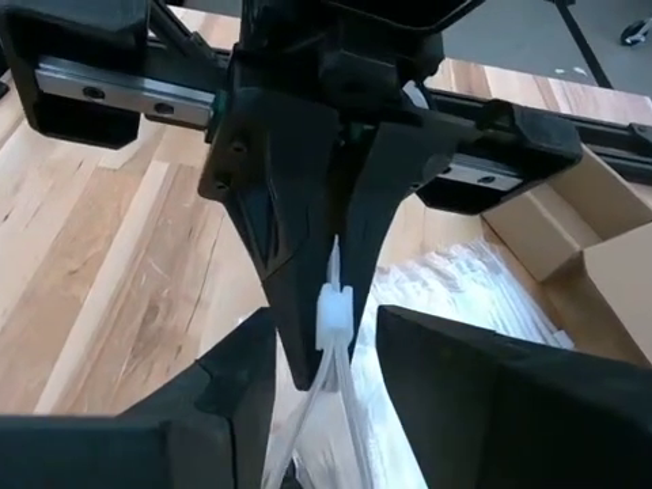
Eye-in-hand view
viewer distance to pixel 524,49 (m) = 2.302
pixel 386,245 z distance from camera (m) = 0.381
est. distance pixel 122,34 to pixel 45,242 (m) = 0.275
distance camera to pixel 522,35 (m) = 2.395
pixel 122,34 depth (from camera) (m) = 0.104
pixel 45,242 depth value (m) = 0.318
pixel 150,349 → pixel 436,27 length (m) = 0.255
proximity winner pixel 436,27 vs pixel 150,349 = pixel 436,27
